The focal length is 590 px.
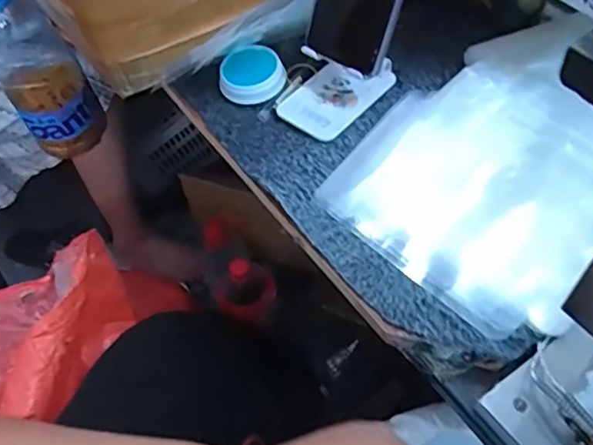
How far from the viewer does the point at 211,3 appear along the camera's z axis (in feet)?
1.753

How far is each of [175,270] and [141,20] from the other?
0.780 metres

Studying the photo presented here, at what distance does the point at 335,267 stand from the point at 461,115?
6.65 inches

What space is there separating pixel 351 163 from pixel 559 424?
243mm

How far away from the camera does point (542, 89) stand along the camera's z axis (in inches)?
19.68

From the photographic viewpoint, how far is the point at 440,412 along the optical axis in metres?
0.519

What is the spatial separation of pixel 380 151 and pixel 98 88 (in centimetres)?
61.9

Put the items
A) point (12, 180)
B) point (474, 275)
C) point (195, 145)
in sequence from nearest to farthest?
point (474, 275) < point (12, 180) < point (195, 145)

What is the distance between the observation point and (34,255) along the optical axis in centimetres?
125.8

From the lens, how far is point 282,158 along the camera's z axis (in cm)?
51.3

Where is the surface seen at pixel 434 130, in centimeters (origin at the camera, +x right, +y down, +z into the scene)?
(11.5, -7.6, 48.9)

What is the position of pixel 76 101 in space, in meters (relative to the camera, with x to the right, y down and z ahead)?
(-0.272, -0.150, 0.721)

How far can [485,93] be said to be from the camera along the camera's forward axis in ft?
1.625

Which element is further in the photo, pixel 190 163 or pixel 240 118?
pixel 190 163

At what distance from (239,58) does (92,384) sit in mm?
365

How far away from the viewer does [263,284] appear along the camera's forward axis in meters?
0.951

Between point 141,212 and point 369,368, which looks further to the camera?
point 141,212

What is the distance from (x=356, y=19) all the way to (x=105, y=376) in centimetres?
43.5

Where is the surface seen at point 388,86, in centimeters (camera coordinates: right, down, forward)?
(8.5, -12.6, 54.6)

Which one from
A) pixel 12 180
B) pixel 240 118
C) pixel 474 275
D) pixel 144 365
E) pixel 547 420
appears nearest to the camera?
pixel 547 420

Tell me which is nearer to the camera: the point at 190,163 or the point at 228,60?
the point at 228,60

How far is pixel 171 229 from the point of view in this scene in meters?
1.355

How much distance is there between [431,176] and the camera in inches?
18.81
